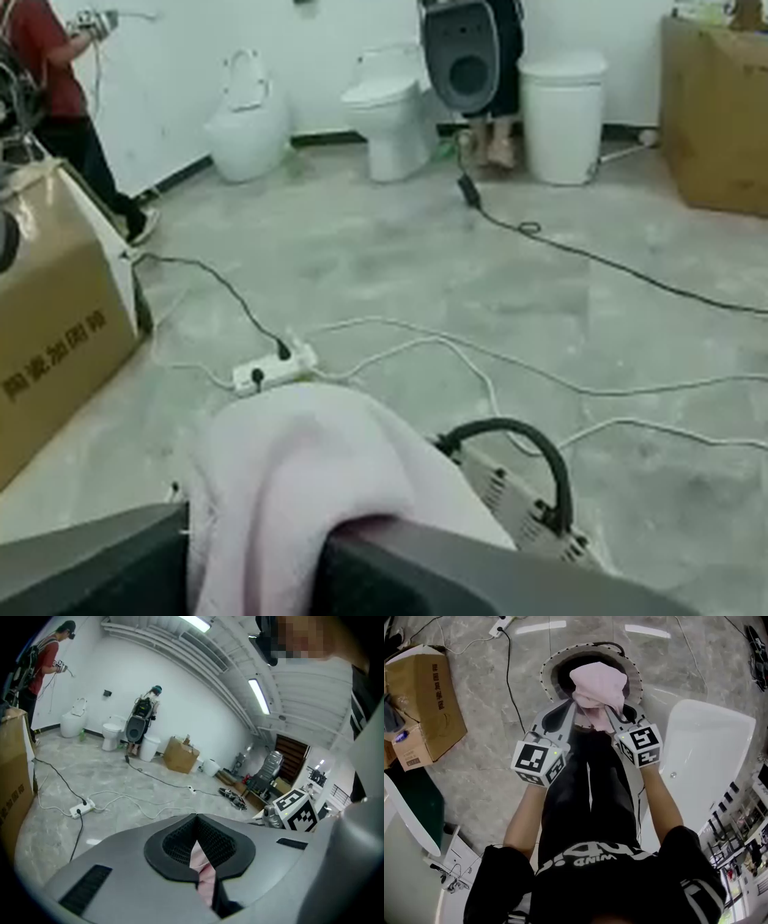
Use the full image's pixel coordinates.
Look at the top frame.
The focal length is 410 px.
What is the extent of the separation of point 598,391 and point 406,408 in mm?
436

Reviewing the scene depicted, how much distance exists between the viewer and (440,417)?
3.064ft

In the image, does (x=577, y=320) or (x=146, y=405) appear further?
(x=577, y=320)

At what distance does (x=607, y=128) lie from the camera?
2.189m

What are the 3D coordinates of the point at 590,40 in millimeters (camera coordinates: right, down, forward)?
(1119, -1305, 1925)

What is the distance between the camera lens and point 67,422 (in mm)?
939

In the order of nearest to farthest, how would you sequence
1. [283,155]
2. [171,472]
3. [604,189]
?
[171,472], [604,189], [283,155]

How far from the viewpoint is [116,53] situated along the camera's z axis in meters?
2.121

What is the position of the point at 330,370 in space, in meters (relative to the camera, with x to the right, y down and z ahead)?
(-0.134, 0.160, 1.071)

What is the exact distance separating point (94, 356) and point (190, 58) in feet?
8.934

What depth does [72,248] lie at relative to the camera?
2.861 feet

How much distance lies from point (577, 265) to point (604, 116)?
52.98 inches

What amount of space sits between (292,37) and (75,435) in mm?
2638

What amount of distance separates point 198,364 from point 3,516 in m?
0.690

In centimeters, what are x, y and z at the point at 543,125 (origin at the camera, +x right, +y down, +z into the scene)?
(67.6, -72.0, 166.0)

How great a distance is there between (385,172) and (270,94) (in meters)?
1.051

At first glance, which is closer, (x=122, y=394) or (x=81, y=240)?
(x=81, y=240)

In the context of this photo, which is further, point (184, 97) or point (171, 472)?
point (184, 97)

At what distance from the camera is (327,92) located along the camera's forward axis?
101.80 inches

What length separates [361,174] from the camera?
7.296 feet

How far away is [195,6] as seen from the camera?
2.400m

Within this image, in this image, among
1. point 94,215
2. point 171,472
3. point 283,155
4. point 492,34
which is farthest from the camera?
point 283,155

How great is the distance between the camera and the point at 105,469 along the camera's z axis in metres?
0.824
